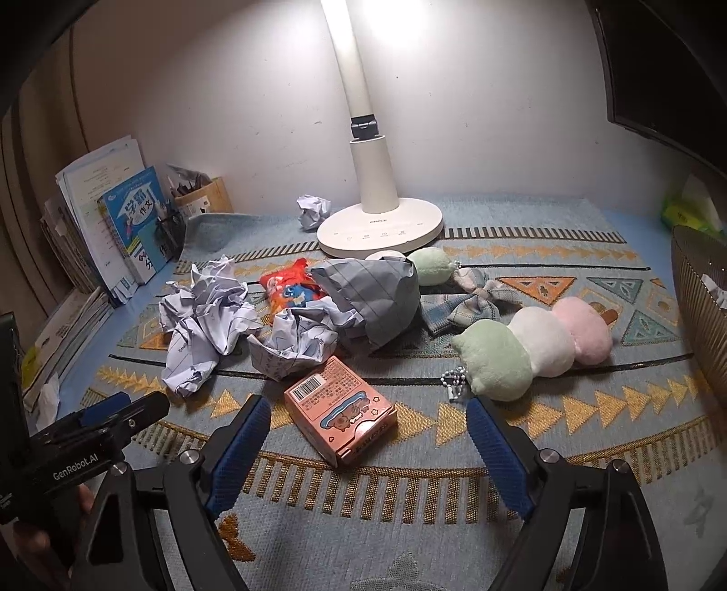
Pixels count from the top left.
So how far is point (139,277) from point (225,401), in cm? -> Around 42.2 cm.
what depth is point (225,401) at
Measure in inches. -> Around 7.2 in.
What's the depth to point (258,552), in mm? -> Around 102 mm.
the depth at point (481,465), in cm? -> Around 12.1 cm.
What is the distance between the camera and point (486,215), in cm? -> Around 31.8 cm.
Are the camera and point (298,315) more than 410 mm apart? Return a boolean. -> False
